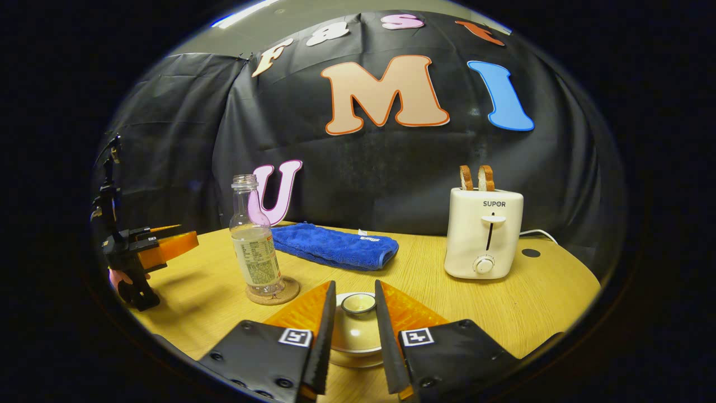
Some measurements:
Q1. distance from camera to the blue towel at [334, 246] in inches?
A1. 14.9

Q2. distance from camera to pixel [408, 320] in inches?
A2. 2.9

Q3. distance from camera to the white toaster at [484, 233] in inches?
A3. 9.2

